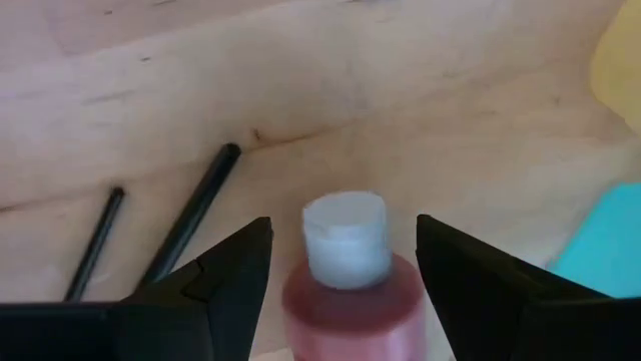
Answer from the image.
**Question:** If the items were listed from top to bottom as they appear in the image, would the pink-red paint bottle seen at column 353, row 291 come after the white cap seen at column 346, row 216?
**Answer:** yes

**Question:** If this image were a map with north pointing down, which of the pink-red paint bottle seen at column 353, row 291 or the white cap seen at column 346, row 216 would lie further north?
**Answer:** the pink-red paint bottle

